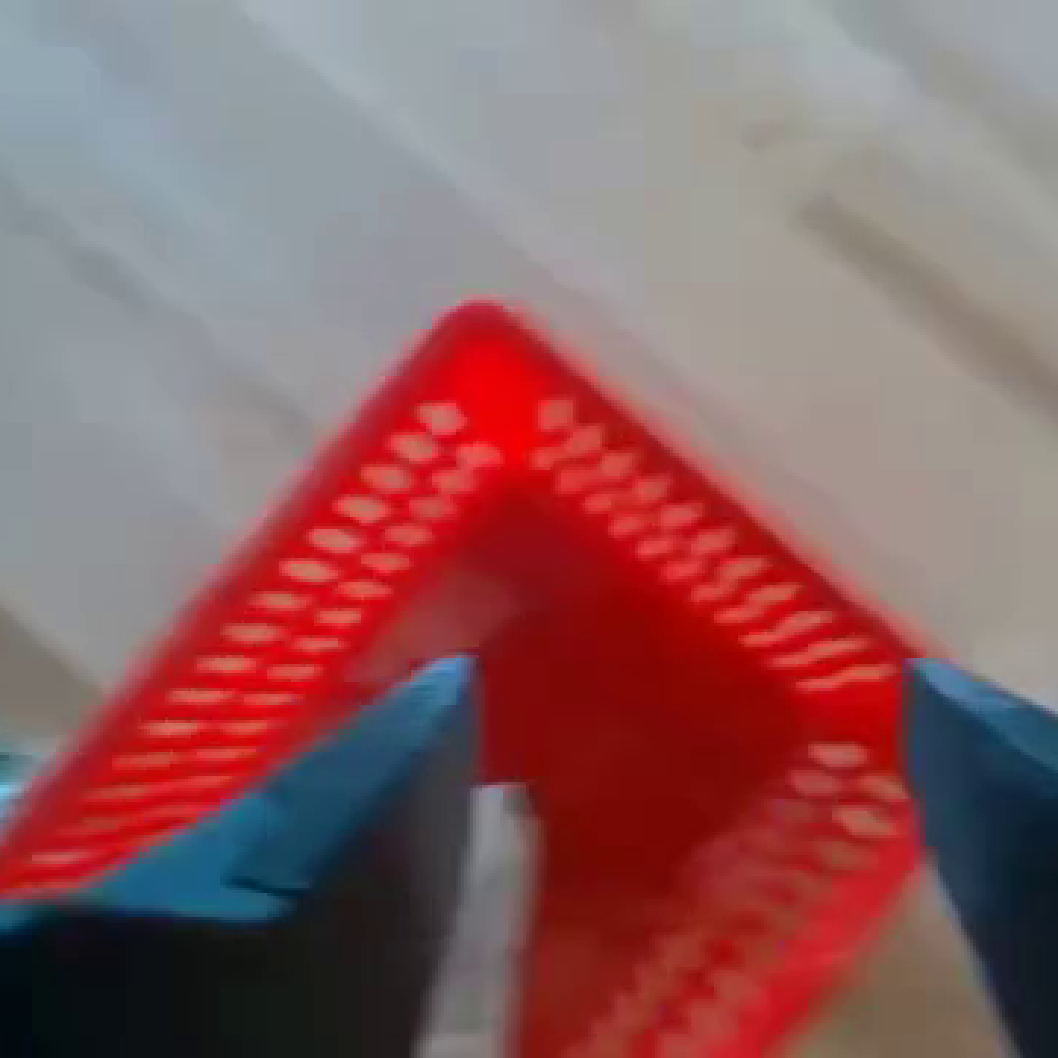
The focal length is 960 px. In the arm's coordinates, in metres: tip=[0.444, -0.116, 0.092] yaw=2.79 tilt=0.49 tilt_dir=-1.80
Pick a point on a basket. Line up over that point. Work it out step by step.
Basket: at (627, 589)
Going straight down, the gripper lands at: (683, 675)
Gap right in the picture ≈ -0.012 m
Gap up in the picture ≈ 0.019 m
Picture right, in the arm's axes = (cos(yaw), sin(yaw)) = (cos(2.79), sin(2.79)) = (-0.939, 0.344)
Picture up, in the arm's axes = (-sin(yaw), cos(yaw)) = (-0.344, -0.939)
Move = gap right * picture right + gap up * picture up = -0.012 * (-0.939, 0.344) + 0.019 * (-0.344, -0.939) = (0.005, -0.022) m
New position = tip + move = (0.444, -0.116) + (0.005, -0.022) = (0.449, -0.138) m
Length of the move = sqrt(0.005^2 + (-0.022)^2) = 0.023 m
Lined up already (within 0.02 m)? 0.023 >= 0.02, so no
